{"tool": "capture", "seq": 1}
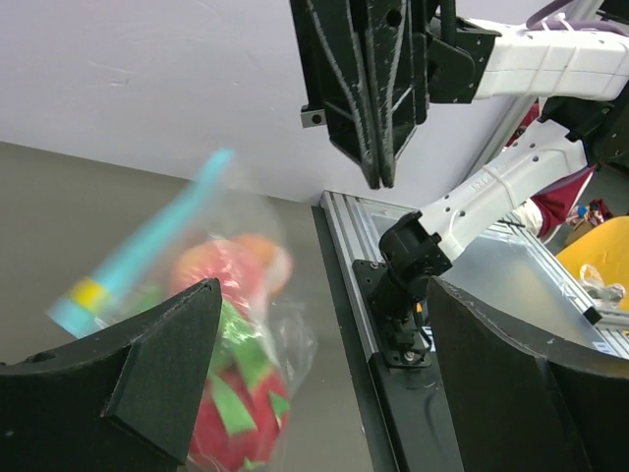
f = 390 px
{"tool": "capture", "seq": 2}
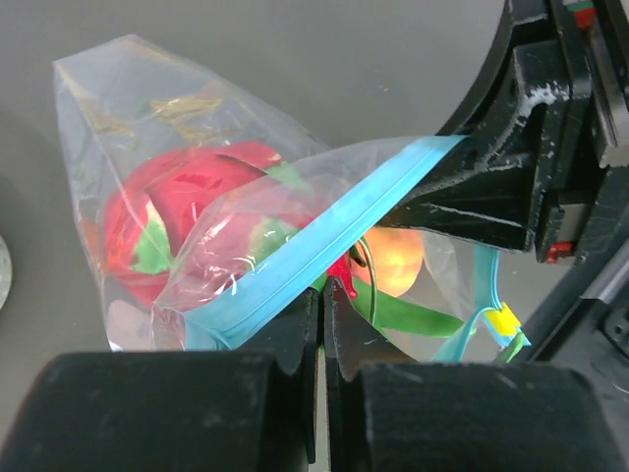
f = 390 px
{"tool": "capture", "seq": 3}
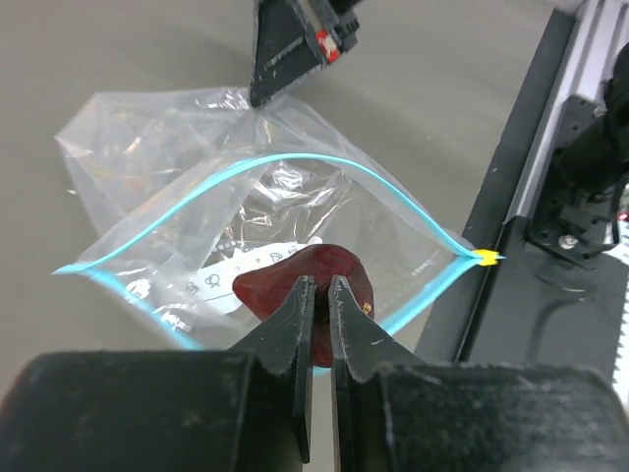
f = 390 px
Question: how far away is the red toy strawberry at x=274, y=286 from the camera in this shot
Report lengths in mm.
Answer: 161

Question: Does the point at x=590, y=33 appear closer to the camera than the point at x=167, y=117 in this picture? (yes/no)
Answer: no

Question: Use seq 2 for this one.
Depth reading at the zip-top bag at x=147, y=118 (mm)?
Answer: 300

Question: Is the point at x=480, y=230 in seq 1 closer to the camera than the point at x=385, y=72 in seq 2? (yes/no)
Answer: no

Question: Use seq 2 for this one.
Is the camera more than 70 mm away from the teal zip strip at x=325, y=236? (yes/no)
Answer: yes

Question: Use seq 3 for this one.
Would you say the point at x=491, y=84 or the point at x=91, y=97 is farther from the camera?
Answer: point at x=491, y=84

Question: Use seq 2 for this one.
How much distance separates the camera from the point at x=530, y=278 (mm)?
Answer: 349

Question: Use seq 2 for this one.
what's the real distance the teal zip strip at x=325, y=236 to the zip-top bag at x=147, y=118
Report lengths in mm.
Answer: 237

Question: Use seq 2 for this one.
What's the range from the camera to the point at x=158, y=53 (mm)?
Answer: 307

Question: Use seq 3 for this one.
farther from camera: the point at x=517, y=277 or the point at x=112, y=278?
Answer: point at x=517, y=277

